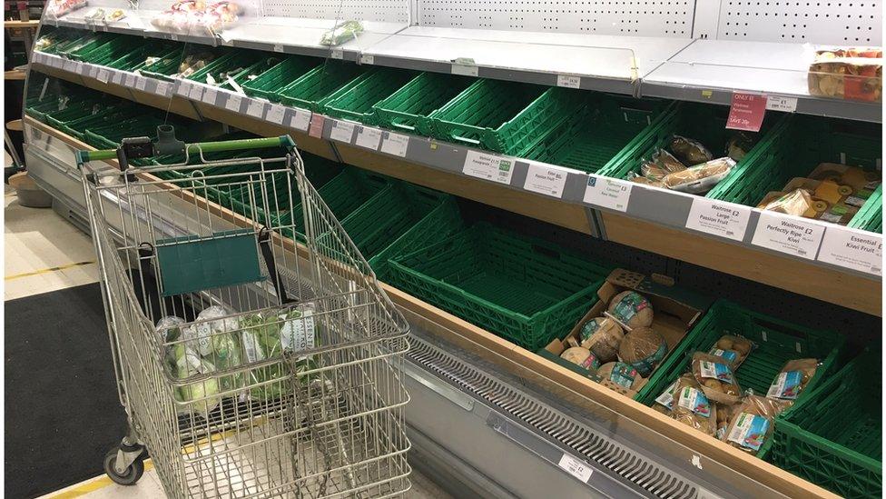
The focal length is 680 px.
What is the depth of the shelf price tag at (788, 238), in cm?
135.5
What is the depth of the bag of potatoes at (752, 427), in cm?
168.1
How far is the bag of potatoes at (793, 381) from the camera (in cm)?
177.3
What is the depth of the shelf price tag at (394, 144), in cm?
221.3
